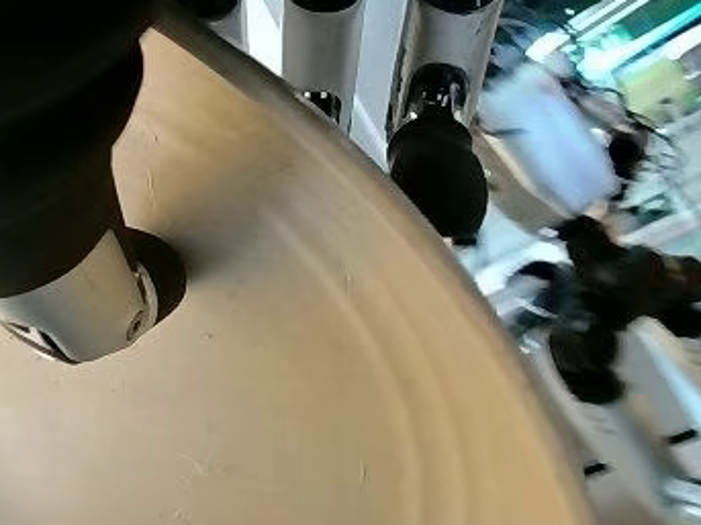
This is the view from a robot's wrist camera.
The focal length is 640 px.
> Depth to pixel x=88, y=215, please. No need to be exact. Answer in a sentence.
Pixel x=88, y=215 sits about 8 cm away.
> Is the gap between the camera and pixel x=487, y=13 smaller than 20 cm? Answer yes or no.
Yes
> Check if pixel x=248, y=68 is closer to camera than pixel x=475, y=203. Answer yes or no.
Yes
